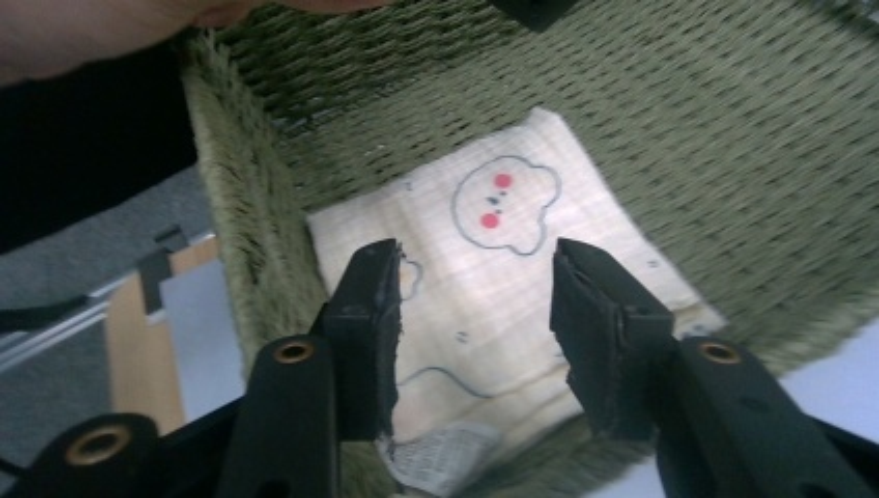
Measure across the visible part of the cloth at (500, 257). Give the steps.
Actual span: about 14.1 cm
Edge pixels: (453, 155), (574, 414)
Apparent span = sqrt((574 - 453)^2 + (414 - 155)^2) = 286 px
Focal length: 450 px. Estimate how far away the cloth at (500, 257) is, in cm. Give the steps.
Distance from the camera = focal length * actual span / apparent span = 450 * 14.1 / 286 = 22.2 cm
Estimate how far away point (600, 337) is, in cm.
7.8
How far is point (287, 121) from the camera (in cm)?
29.2
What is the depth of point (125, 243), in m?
1.180
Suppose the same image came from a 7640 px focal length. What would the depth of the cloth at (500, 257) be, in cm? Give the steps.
Distance from the camera = focal length * actual span / apparent span = 7640 * 14.1 / 286 = 376.7 cm
